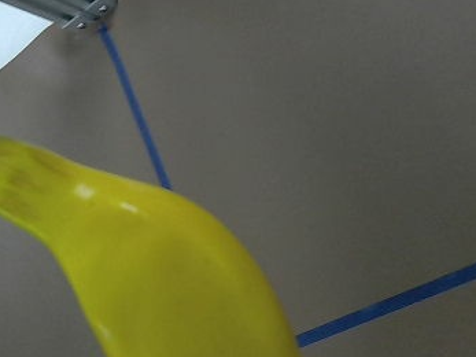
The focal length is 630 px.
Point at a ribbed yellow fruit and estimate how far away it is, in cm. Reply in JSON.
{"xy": [183, 312], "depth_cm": 13.0}
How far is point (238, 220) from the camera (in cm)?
55.6
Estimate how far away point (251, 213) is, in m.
0.550
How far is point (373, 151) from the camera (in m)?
0.499
